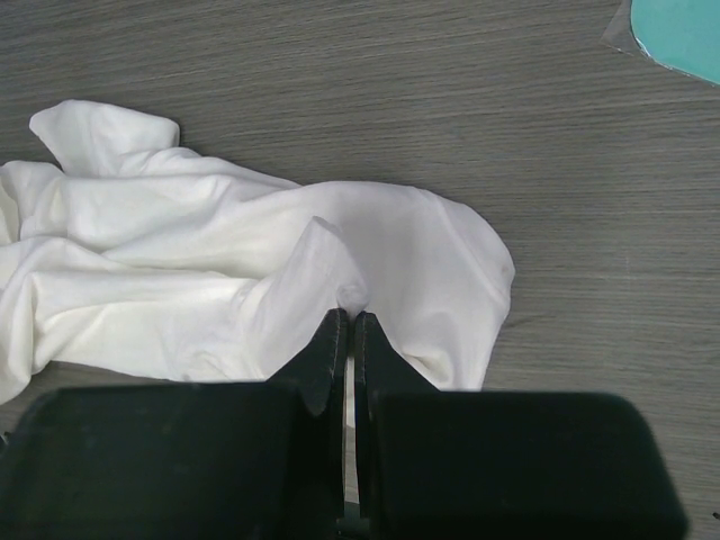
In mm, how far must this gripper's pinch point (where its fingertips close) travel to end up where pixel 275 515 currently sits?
114

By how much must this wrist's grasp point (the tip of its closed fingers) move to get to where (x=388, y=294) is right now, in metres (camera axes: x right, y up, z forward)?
(0.018, 0.004, 0.107)

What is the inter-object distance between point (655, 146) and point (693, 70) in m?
0.045

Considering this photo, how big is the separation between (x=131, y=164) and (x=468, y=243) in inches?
10.37

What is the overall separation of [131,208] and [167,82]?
4.22 inches

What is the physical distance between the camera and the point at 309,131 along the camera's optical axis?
1.056 feet

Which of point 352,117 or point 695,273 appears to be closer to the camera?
point 695,273

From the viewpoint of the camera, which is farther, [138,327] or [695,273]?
[138,327]

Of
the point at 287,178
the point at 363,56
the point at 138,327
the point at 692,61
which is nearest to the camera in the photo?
the point at 692,61

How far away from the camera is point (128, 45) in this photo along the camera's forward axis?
0.363 meters

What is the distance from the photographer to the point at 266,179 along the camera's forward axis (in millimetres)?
322

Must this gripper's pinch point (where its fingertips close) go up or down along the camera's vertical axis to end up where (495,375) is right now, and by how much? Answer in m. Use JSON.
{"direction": "down", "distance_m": 0.053}

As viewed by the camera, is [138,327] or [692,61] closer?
[692,61]

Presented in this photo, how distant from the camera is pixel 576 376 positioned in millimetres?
281

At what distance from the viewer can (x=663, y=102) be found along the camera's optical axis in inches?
10.11

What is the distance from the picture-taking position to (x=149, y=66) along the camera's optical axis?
0.359m

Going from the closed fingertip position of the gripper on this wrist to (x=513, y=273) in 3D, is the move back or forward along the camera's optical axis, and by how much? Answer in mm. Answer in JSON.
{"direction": "forward", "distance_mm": 131}

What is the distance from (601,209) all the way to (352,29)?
206 mm

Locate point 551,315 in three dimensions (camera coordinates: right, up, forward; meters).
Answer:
(0.123, -0.030, 0.283)

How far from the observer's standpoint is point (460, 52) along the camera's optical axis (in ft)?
0.943

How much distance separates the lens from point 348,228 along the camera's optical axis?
0.891ft

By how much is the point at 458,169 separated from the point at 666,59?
132mm

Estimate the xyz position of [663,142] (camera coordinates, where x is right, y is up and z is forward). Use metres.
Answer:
(0.179, 0.075, 0.258)

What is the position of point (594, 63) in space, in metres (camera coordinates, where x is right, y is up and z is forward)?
(0.142, 0.125, 0.266)

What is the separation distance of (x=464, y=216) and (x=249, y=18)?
22.2cm

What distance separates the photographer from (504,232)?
28.8 cm

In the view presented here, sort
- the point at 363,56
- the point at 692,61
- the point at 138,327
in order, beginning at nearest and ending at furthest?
the point at 692,61 < the point at 363,56 < the point at 138,327
